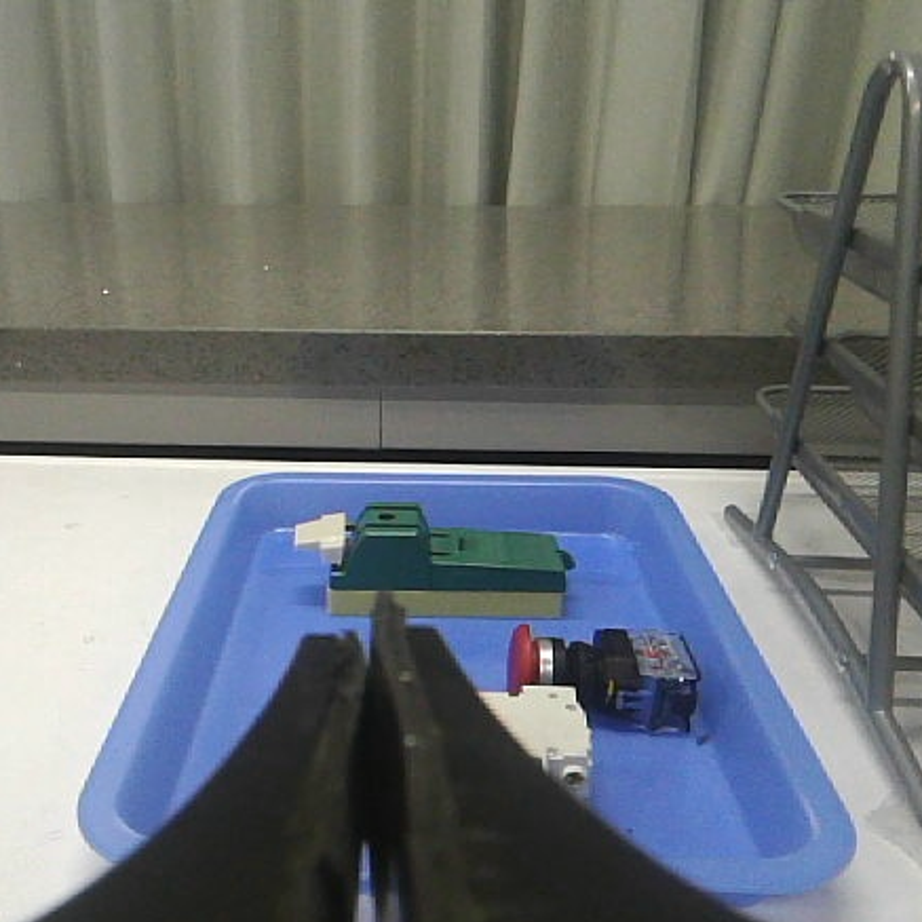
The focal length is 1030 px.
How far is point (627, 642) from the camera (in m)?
0.444
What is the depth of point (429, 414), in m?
0.725
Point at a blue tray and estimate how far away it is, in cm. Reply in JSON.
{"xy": [733, 802], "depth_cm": 39.3}
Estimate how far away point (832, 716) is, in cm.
45.3
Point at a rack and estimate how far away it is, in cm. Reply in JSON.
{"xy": [920, 452], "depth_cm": 41.2}
